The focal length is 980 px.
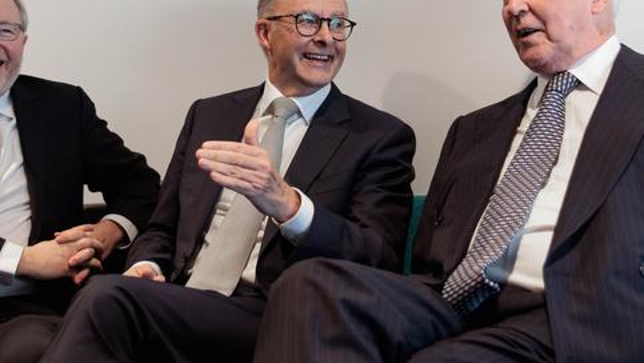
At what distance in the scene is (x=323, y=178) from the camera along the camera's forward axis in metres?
2.35

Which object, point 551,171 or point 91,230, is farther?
point 91,230

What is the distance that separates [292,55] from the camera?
246 centimetres

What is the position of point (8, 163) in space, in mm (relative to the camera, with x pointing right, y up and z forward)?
(-835, 48, 2580)

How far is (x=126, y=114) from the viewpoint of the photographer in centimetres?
313

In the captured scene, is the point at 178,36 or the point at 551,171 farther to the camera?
the point at 178,36

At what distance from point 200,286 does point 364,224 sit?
1.35 feet

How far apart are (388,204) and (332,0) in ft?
1.81

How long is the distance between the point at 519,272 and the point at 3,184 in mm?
1363

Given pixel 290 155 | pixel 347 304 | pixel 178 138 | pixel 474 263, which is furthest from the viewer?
pixel 178 138

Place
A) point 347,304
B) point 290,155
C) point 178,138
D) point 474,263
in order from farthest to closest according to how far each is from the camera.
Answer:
point 178,138, point 290,155, point 474,263, point 347,304

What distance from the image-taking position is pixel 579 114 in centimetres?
212

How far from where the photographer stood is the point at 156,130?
312 centimetres

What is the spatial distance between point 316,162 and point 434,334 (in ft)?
1.95

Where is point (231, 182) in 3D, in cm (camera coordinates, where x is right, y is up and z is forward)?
(-18, 0, 197)

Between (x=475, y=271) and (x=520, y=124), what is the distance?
440mm

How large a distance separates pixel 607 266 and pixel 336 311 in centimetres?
53

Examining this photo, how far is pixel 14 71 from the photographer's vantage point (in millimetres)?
2605

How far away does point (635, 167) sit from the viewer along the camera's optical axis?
1915mm

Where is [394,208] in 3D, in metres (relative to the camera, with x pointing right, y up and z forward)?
(0.17, -0.06, 2.34)

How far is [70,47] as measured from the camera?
3.13 meters

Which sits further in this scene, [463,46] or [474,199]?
[463,46]

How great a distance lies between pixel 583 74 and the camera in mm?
2158
